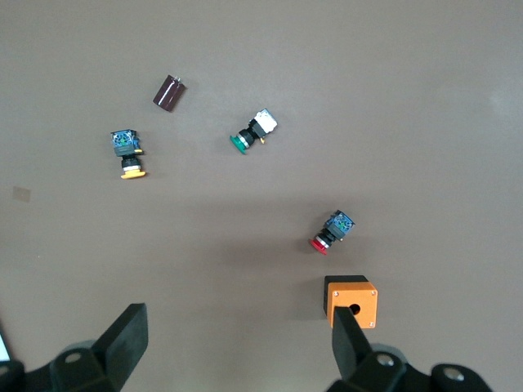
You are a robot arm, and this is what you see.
**Would the hand remain short of the dark maroon cylinder near (x=172, y=90) following a 200 millimetres forward move along its axis?**
yep

**To line the hand up with the dark maroon cylinder near (x=172, y=90), how far left or right, and how far up or down? (in millimeters) Roughly is fine. Say it as you would aloud.**
left one hundred thirty-three millimetres and up one hundred ninety-one millimetres

